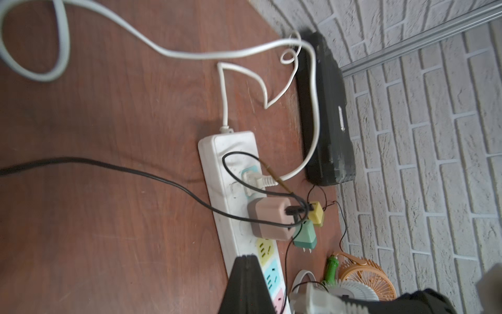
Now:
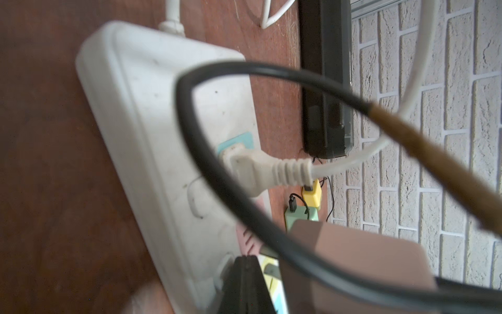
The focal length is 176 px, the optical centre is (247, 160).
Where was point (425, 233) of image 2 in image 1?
[438, 257]
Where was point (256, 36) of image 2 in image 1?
[266, 118]
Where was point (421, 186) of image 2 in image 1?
[426, 211]
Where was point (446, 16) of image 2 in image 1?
[421, 71]
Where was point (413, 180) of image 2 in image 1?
[418, 205]
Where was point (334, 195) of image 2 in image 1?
[347, 221]
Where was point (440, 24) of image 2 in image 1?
[418, 77]
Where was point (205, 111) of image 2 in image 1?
[243, 163]
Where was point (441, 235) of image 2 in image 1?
[455, 259]
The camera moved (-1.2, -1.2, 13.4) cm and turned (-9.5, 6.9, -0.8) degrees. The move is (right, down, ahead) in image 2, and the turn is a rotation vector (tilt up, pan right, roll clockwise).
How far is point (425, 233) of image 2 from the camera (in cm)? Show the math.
Match in image 1: (438, 257)
Lens distortion: small, but non-square pixels can throw off triangulation
Depth ≈ 55.1 cm
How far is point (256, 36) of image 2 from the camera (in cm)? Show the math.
Match in image 1: (266, 118)
Lens distortion: small, but non-square pixels can throw off triangulation
Depth ≈ 16.6 cm
